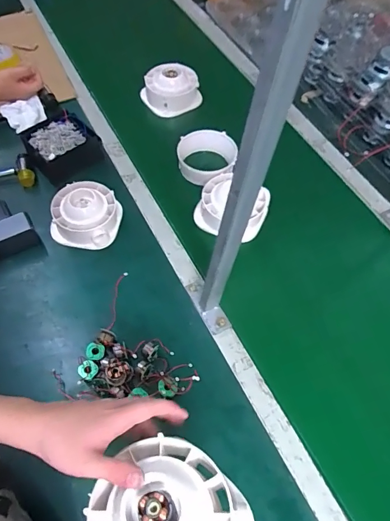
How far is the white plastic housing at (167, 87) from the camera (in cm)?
99.4
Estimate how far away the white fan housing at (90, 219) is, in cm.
80.1
